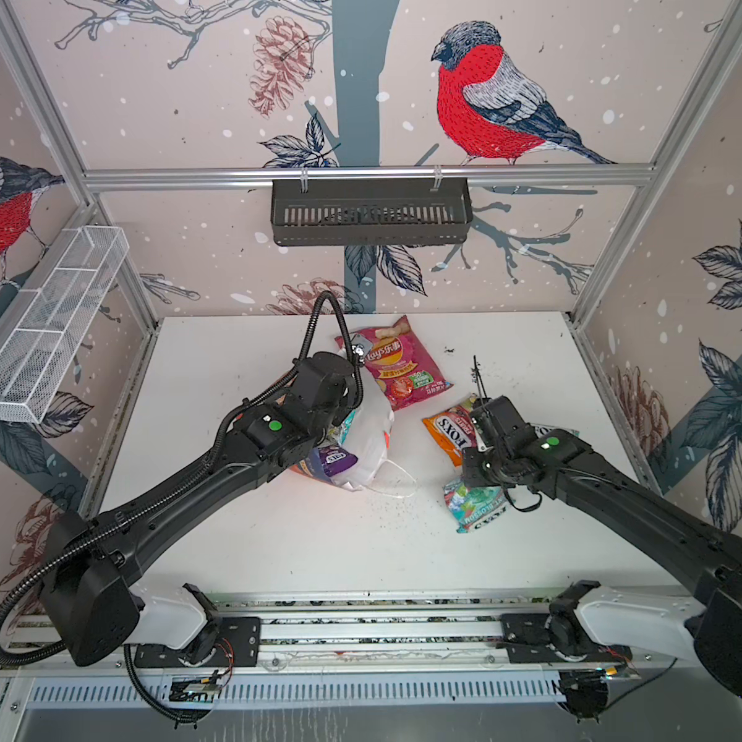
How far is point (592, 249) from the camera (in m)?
1.114
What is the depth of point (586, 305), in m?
1.217
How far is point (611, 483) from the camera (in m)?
0.519
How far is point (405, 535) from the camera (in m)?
0.870
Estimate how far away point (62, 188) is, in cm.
91.9
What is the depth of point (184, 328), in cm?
124.4
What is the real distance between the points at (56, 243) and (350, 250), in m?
0.633
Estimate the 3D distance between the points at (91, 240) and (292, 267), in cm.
45.2
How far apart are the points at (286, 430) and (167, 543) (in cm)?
17.3
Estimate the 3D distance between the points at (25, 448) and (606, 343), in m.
1.303
